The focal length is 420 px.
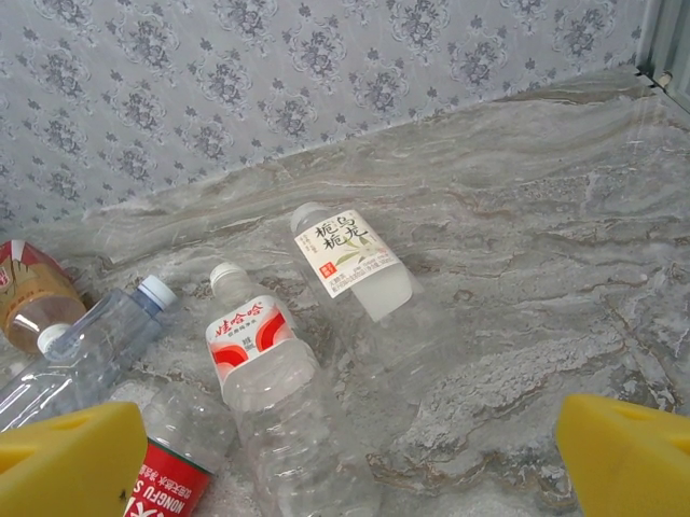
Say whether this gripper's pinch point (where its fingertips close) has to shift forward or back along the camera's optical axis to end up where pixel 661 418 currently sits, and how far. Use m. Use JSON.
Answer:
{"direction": "back", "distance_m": 0.018}

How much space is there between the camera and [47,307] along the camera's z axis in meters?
0.39

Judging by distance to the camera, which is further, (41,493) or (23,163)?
(23,163)

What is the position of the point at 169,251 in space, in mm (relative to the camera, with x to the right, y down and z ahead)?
(-200, -8, 476)

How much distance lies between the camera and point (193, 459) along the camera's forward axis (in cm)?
26.4

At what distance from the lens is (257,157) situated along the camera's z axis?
56.8 cm

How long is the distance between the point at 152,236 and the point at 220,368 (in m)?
0.29

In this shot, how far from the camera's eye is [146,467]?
24.2 centimetres

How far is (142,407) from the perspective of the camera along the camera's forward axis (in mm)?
344

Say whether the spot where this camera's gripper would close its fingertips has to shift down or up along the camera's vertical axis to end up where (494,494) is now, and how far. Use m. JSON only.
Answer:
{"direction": "down", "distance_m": 0.098}

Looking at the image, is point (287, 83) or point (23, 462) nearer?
point (23, 462)

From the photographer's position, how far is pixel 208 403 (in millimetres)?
324

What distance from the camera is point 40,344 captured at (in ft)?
1.21

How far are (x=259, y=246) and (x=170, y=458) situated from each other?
0.759ft

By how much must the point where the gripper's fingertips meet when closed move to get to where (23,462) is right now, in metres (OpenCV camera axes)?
(-0.052, -0.003, -0.028)

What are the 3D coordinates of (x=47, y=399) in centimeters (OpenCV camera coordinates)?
(-24.4, 11.5, 34.1)

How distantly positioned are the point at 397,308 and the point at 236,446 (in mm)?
156

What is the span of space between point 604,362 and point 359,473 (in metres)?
0.17

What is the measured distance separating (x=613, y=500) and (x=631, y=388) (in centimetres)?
21.6

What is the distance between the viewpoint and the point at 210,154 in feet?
1.85

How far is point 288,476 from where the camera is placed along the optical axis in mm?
245

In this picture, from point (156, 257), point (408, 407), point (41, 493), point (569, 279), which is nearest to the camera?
point (41, 493)

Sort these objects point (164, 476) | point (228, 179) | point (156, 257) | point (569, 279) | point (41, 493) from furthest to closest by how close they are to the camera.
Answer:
point (228, 179) > point (156, 257) > point (569, 279) > point (164, 476) > point (41, 493)

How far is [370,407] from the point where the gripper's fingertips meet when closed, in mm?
207

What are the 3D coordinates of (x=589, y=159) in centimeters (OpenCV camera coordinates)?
(22.2, -9.1, 38.3)

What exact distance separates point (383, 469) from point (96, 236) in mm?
477

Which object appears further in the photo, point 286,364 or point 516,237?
point 516,237
